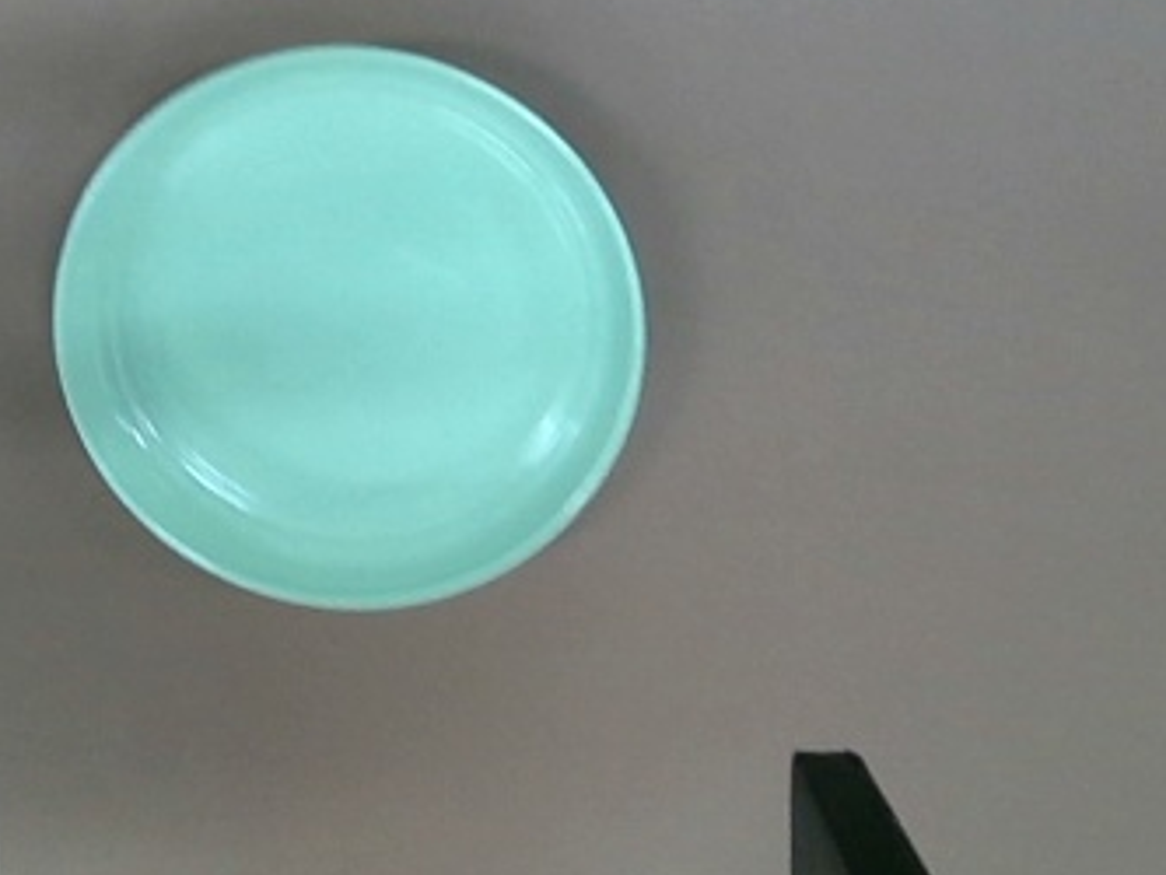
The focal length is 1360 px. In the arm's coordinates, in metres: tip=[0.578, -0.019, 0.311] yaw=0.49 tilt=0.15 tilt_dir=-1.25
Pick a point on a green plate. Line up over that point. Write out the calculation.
Green plate: pixel (351, 306)
Where the gripper would land: (461, 220)
Gap right in the picture ≈ -0.039 m
Gap up in the picture ≈ -0.030 m
Picture right, in the arm's axes = (cos(yaw), sin(yaw)) = (cos(0.49), sin(0.49)) = (0.882, 0.471)
Picture up, in the arm's axes = (-sin(yaw), cos(yaw)) = (-0.471, 0.882)
Move = gap right × picture right + gap up × picture up = -0.039 × (0.882, 0.471) + (-0.030) × (-0.471, 0.882) = (-0.020, -0.045) m
New position = tip + move = (0.578, -0.019) + (-0.020, -0.045) = (0.558, -0.064) m
Length of the move = √((-0.020)² + (-0.045)²) = 0.049 m
Lined up before moving (within 0.02 m)? 0.049 ≥ 0.02, so no
